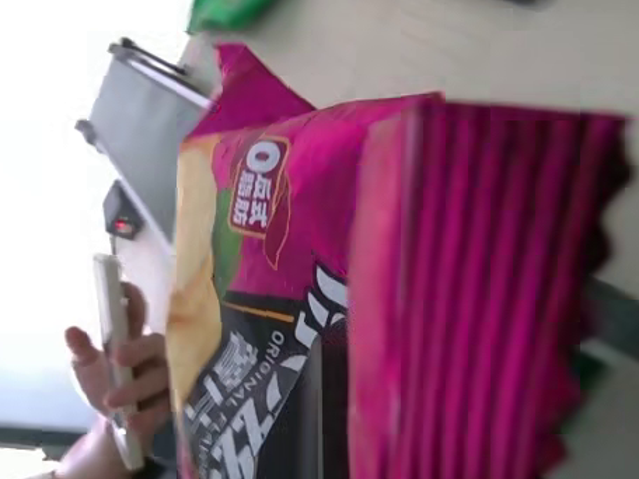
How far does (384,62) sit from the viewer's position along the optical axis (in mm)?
334

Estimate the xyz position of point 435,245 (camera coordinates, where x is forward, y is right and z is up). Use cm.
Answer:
(6.2, 1.3, -0.1)

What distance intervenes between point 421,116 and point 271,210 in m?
0.061

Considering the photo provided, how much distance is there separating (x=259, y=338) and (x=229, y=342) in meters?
0.015

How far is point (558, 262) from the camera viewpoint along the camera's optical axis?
0.184 ft

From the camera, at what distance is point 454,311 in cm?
6.0

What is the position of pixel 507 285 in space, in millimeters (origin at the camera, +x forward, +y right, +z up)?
(58, 20, -5)

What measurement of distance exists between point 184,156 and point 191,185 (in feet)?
0.045

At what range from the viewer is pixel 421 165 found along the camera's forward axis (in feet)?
0.207

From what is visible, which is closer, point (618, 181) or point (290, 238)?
point (618, 181)

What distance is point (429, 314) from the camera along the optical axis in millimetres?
62

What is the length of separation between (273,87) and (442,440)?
13.2 cm

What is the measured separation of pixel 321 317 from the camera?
0.345 ft

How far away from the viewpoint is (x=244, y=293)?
12.8cm

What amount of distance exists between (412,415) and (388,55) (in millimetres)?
302

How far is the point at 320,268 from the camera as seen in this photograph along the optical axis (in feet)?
0.349

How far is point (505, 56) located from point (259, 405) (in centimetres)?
21.1

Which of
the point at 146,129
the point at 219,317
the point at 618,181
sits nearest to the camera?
the point at 618,181

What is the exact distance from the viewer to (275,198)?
118mm

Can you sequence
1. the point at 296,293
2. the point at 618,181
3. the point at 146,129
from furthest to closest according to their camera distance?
the point at 146,129 > the point at 296,293 > the point at 618,181

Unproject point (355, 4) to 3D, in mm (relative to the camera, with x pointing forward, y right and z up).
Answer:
(383, 24, 158)

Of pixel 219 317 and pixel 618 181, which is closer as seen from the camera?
pixel 618 181

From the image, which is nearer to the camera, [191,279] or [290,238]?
[290,238]
